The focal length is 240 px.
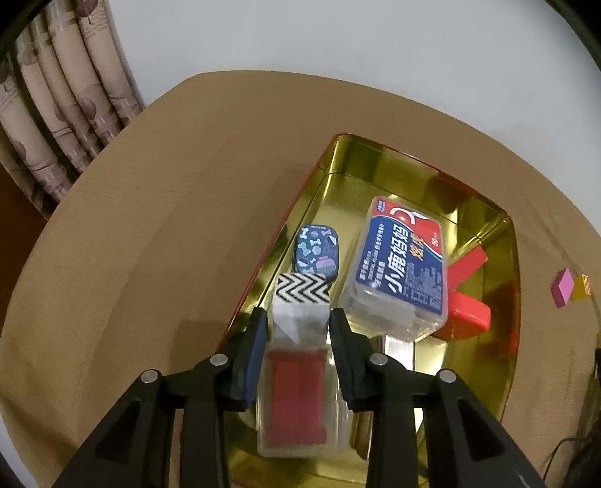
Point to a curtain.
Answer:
(49,120)

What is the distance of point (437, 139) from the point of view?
28.9 cm

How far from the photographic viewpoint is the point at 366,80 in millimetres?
363

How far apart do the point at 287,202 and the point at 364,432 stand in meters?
0.197

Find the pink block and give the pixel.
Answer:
[563,287]

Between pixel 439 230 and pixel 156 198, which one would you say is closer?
pixel 439 230

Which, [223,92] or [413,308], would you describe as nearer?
[413,308]

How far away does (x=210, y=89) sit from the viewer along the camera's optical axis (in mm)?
355

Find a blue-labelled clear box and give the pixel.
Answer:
(404, 262)

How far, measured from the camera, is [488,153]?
0.293 m

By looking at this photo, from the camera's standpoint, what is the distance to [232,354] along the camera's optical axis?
0.078 metres

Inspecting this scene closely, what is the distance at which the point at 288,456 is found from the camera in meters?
0.095

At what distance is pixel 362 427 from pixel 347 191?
0.196 m

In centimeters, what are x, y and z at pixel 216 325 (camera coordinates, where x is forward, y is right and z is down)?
(15.7, -6.0, 5.9)

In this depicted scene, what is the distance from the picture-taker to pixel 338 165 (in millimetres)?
213

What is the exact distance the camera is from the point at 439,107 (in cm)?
34.5

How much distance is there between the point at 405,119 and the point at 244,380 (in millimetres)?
383

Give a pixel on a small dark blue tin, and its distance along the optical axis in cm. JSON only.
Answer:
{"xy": [316, 252], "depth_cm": 15.4}

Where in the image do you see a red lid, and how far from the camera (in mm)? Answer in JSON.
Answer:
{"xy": [465, 316], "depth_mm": 118}

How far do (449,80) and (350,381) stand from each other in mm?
478

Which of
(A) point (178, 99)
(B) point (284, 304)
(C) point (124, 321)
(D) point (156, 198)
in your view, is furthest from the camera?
(A) point (178, 99)

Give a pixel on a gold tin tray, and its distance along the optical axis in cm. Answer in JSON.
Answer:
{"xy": [479, 381], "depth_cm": 12.1}

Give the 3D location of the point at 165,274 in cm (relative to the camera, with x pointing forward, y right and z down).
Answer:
(17.4, -11.2, 2.5)
